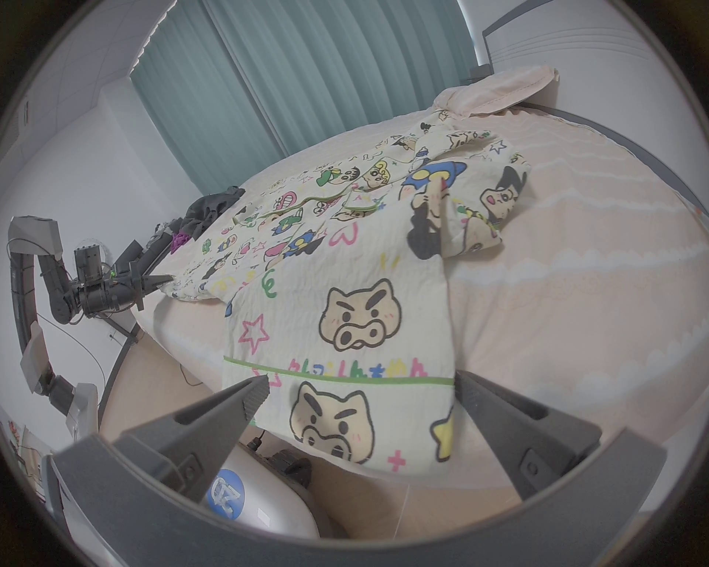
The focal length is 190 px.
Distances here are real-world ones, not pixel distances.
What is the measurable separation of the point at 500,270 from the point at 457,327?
0.045m

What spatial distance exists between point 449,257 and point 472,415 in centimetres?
9.0

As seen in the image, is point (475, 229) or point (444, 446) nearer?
point (444, 446)

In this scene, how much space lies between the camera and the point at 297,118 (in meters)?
1.257

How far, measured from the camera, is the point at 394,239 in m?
0.102

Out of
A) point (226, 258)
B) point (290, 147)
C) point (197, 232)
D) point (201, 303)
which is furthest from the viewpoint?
point (290, 147)

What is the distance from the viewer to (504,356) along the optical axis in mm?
74

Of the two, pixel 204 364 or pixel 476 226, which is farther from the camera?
pixel 204 364

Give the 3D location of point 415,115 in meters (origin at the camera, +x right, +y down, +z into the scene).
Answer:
(0.299, -0.820, 0.721)

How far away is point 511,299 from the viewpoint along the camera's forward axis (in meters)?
0.083

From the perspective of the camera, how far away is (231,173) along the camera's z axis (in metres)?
1.722

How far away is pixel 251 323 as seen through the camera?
5.12 inches

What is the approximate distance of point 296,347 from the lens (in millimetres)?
111

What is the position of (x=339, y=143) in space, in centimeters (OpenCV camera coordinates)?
(-6.4, -62.3, 73.2)

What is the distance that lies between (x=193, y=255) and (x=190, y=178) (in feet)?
8.365

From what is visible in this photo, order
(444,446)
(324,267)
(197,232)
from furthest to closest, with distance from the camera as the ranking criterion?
(197,232)
(324,267)
(444,446)

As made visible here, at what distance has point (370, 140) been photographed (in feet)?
1.756

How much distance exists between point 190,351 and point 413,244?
0.804 ft

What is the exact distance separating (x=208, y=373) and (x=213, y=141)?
2456 millimetres

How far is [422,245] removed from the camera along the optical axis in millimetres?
99

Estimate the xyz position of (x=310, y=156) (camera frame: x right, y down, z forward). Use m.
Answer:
(-0.200, -0.581, 0.766)

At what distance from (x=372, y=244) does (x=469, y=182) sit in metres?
0.088

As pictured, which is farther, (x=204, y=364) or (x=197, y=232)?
(x=197, y=232)
